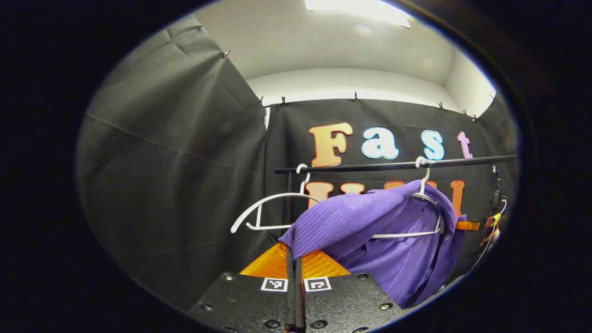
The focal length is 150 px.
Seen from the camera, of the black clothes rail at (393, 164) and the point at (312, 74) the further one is the point at (312, 74).
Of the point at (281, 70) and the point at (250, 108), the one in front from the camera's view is the point at (250, 108).
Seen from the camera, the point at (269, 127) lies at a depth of 102.6 cm.
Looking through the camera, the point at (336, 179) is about 77.4 cm away.
